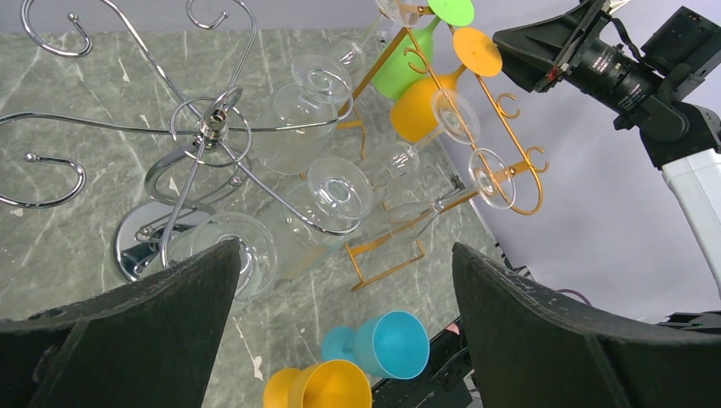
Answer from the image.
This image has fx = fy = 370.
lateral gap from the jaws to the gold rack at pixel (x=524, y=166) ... 0.20 m right.
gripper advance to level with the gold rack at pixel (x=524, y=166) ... 0.24 m.
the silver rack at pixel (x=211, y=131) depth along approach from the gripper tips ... 0.12 m.
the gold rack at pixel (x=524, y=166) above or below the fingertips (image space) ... Above.
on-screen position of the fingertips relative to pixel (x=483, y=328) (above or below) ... Above.
